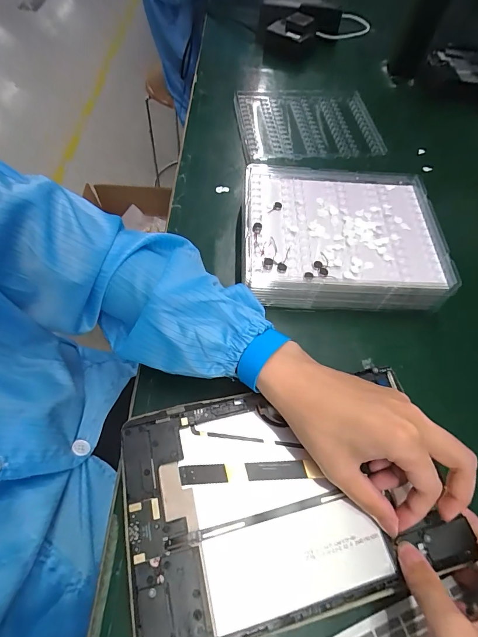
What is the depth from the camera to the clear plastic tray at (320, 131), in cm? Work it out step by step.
Edges: (237, 128), (374, 125)
True size across the view: about 22.2 cm
Size in pixels = sqrt((374 - 237)^2 + (128 - 125)^2) = 137 px
Focal length: about 340 px
Distance = focal length * true size / size in pixels = 340 * 22.2 / 137 = 55.1 cm
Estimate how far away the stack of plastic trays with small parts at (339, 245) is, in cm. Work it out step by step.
Edges: (242, 262), (455, 266)
True size across the view: about 24.9 cm
Size in pixels = sqrt((455 - 242)^2 + (266 - 262)^2) = 213 px
Distance = focal length * true size / size in pixels = 340 * 24.9 / 213 = 39.7 cm
